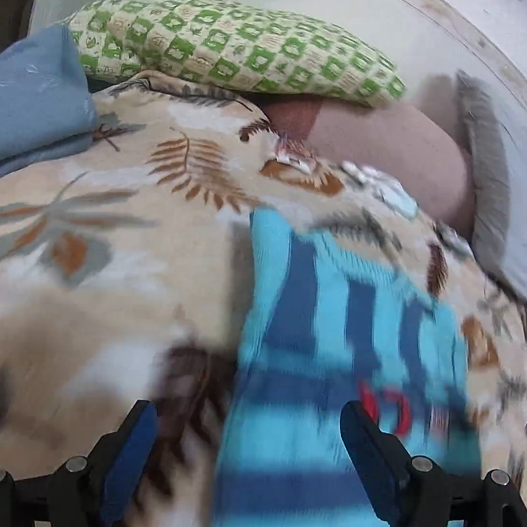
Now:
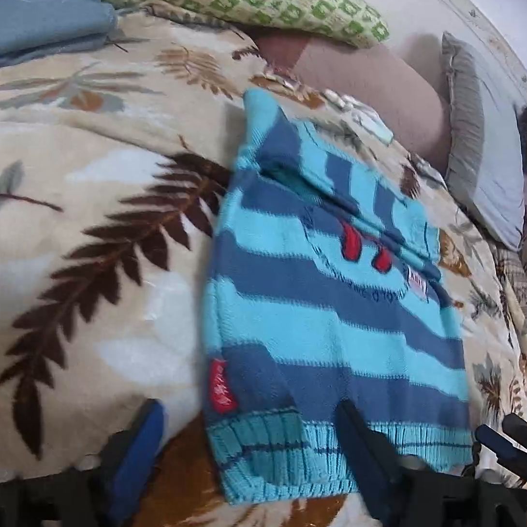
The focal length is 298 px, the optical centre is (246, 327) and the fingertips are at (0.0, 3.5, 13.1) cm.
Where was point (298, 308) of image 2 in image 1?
[300, 525]
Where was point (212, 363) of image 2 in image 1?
out of view
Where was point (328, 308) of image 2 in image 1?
[332, 511]
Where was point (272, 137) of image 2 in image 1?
[283, 308]
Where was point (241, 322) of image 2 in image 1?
out of view
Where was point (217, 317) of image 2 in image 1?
out of view
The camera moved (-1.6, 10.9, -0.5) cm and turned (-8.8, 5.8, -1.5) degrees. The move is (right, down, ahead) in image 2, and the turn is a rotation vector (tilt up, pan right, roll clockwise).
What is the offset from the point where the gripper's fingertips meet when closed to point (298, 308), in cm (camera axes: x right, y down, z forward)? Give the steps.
Same point in image 1: (300, 525)
Lens distortion: too large to triangulate
Depth by eye ≈ 17.6 cm
Right of the camera = (x - centre x) · depth / focal length = (298 - 246) · 17.6 / 298 = 3.1 cm
Down from the camera = (y - centre y) · depth / focal length = (308 - 327) · 17.6 / 298 = -1.1 cm
From the fingertips = (right, down, depth) - fingertips = (3.1, -1.1, 17.6) - (0.0, 3.5, 13.1) = (3.1, -4.6, 4.5) cm
Between the fingers? no
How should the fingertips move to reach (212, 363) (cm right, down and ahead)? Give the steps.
Same point in image 1: out of view, so can't triangulate
Depth by eye ≈ 13.5 cm
Right of the camera = (x - centre x) · depth / focal length = (212 - 246) · 13.5 / 298 = -1.5 cm
Down from the camera = (y - centre y) · depth / focal length = (363 - 327) · 13.5 / 298 = 1.6 cm
From the fingertips = (right, down, depth) - fingertips = (-1.5, 1.6, 13.5) - (0.0, 3.5, 13.1) = (-1.5, -1.9, 0.4) cm
Between the fingers? maybe
